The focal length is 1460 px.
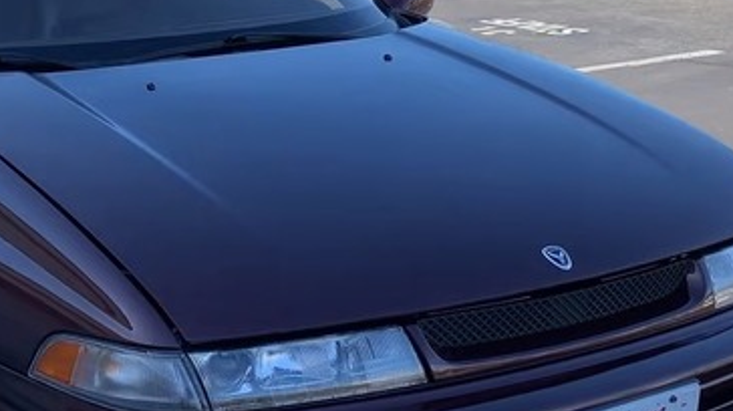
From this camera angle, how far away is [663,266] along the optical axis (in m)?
3.06

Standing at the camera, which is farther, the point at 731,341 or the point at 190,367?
the point at 731,341

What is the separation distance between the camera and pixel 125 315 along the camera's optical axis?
2.62 m

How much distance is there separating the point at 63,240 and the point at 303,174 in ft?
1.86

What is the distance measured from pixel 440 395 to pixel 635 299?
53cm

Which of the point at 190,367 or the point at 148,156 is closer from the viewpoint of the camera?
the point at 190,367

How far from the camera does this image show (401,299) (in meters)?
2.72

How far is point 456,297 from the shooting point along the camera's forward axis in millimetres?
2756

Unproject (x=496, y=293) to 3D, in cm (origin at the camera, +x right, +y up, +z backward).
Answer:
(24, -16, -279)

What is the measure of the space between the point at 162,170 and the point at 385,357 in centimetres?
68

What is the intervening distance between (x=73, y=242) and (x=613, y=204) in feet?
3.74

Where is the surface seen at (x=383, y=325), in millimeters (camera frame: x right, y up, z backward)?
(31, -219, -2695)

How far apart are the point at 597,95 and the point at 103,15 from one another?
52.6 inches

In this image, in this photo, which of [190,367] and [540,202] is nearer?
[190,367]

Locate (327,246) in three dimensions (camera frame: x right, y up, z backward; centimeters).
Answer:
(-8, -8, -281)

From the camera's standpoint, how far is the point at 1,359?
2783 mm

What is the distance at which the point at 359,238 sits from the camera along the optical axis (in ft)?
9.37

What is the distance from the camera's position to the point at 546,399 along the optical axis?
9.09ft

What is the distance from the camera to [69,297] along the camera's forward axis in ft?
8.85

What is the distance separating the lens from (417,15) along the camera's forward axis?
4.61 metres

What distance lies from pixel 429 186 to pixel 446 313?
41 centimetres
